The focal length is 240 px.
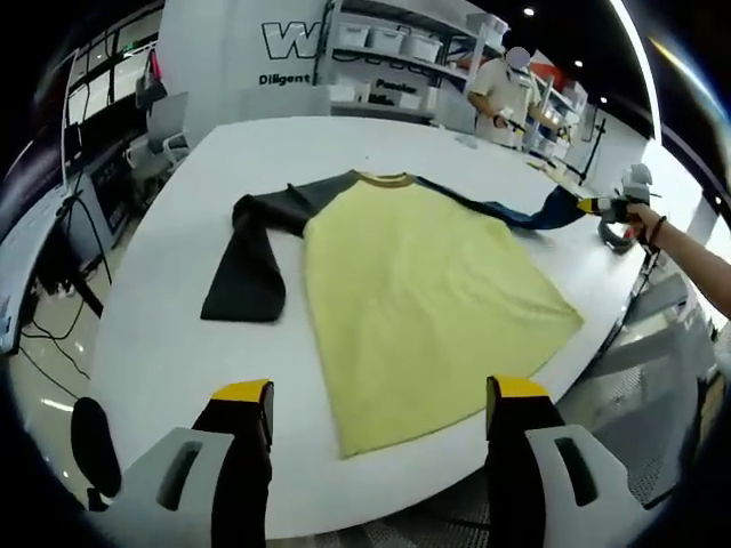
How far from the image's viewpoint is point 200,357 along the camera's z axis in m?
0.169

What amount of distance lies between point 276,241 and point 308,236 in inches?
1.67

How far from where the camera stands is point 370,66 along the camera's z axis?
6.394ft

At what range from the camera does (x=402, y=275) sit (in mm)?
275

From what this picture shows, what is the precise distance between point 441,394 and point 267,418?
154mm

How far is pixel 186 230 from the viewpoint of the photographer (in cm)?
27.7

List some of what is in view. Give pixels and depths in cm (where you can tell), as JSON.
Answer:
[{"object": "shirt", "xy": [423, 291], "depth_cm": 26.3}, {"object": "white table", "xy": [160, 343]}]

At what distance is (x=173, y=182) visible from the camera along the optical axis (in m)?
0.377

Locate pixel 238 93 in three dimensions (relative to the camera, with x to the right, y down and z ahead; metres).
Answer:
(-1.323, -1.802, 1.629)

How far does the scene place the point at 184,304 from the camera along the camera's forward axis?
0.660 feet

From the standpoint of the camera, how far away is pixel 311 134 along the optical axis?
0.655m

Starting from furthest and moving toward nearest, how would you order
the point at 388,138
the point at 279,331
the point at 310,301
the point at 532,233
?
the point at 388,138, the point at 532,233, the point at 310,301, the point at 279,331

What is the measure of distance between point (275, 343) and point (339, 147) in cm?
54.3

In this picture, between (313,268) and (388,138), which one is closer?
(313,268)

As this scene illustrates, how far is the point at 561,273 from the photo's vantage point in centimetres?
35.1

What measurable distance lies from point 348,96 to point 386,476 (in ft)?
7.612

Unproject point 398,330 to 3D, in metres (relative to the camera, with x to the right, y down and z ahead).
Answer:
(0.026, 0.053, 0.224)

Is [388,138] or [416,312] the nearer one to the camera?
[416,312]
